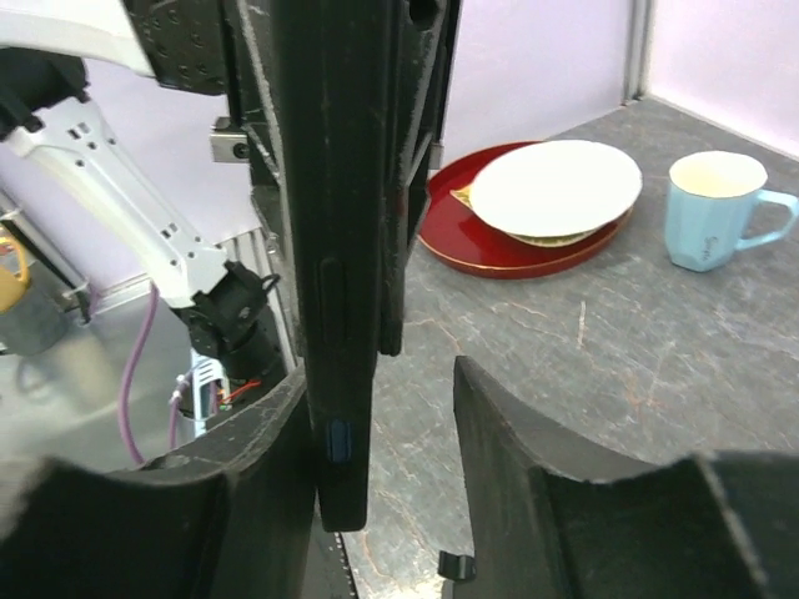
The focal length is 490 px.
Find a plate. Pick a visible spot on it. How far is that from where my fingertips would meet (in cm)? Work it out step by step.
Where the fingertips would meet: at (391, 368), depth ~ 14.9 cm
Plate: at (564, 187), depth ~ 64.3 cm
Ahead = object depth - fingertip depth = 64.3 - 14.9 = 49.4 cm
Right of the fingertips ~ 22.3 cm
Down from the fingertips ~ -17.0 cm
Straight-line distance = sqrt(ahead**2 + right**2 + down**2) = sqrt(49.4**2 + 22.3**2 + (-17.0)**2) = 56.8 cm
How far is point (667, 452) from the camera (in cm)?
41.8
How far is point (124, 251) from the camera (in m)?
0.78
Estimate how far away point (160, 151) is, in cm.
70.3
